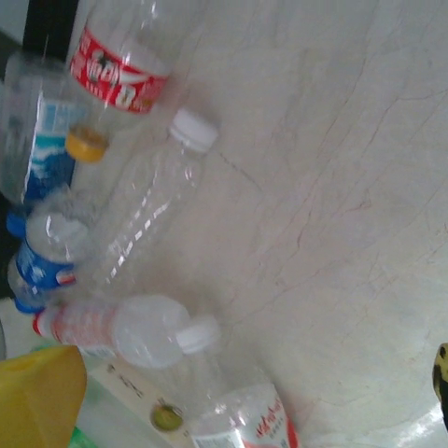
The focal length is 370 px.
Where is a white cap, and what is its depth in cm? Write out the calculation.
Location: (191, 130)
Edge pixels: (174, 118), (212, 143)
Apparent span = sqrt((212 - 174)^2 + (143 - 118)^2) = 45 px
Actual span: about 3.0 cm
Depth = focal length * actual span / apparent span = 370 * 3.0 / 45 = 24.7 cm
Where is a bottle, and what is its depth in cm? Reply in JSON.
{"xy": [131, 42], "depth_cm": 23.4}
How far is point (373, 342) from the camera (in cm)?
24.6
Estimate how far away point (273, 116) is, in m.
0.25
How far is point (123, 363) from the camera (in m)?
0.35
